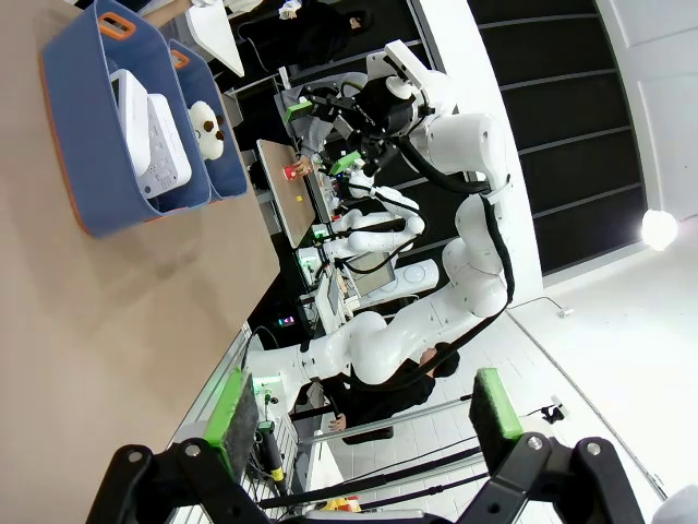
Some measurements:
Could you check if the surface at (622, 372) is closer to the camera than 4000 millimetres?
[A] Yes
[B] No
[A] Yes
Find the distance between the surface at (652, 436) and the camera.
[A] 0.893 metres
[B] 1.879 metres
[B] 1.879 metres
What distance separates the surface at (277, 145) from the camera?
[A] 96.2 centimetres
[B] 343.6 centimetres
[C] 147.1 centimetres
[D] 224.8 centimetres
[D] 224.8 centimetres
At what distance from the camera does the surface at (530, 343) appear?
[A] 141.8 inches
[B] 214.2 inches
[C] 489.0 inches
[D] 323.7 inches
[A] 141.8 inches
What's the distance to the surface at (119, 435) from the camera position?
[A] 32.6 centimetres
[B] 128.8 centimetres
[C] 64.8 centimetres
[A] 32.6 centimetres
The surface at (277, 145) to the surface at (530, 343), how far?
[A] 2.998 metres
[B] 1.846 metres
[A] 2.998 metres
